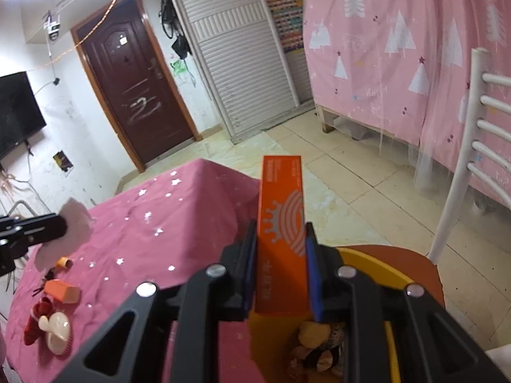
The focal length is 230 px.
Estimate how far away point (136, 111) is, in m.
2.154
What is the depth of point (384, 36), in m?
0.905
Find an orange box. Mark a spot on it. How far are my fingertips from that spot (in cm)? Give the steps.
Where the fingertips would meet: at (281, 238), depth ≈ 12.9 cm
Orange box: at (280, 290), depth ≈ 8.8 cm
Forward = object depth - fingertip depth = 8.8 - 12.9 = -4.1 cm
Right of the fingertips ≈ -0.1 cm
Down from the fingertips ≈ 1.3 cm
Straight-line distance = sqrt(forward^2 + right^2 + down^2) = sqrt((-4.1)^2 + (-0.1)^2 + 1.3^2) = 4.3 cm
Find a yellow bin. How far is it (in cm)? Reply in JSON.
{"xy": [272, 333], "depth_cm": 30.5}
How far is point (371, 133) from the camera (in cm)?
142.9
